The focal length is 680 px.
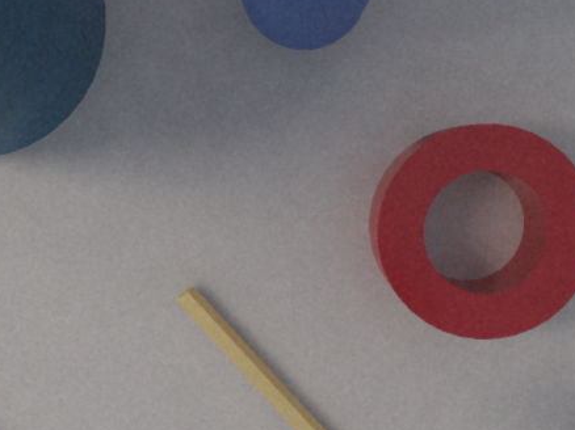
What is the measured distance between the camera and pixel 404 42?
18.9 centimetres

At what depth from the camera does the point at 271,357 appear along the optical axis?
19.8cm

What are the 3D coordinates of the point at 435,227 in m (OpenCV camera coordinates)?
(0.042, 0.004, 0.194)

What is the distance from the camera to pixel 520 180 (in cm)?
17.5

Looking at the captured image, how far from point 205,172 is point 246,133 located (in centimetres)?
1.6

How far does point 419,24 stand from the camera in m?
0.19

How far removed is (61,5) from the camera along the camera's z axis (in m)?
0.15

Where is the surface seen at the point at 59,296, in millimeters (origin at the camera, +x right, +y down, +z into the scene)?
(-66, 24, 197)

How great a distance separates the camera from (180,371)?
19.9 cm

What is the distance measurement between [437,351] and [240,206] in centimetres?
7.0

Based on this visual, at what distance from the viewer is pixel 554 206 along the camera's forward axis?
0.17 metres

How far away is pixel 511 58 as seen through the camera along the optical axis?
7.45 inches

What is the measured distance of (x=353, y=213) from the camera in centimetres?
19.4

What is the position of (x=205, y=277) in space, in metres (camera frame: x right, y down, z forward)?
(-0.024, 0.018, 0.196)
